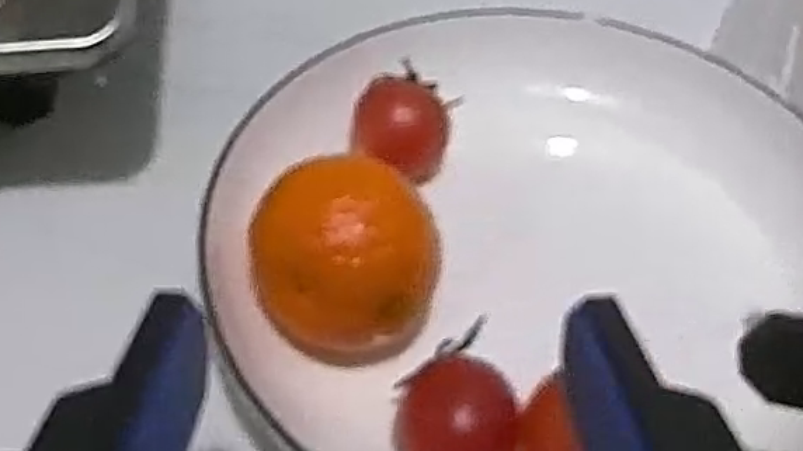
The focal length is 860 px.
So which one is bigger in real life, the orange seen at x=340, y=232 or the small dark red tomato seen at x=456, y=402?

The orange

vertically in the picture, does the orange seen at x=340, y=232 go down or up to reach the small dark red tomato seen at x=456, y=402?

Down

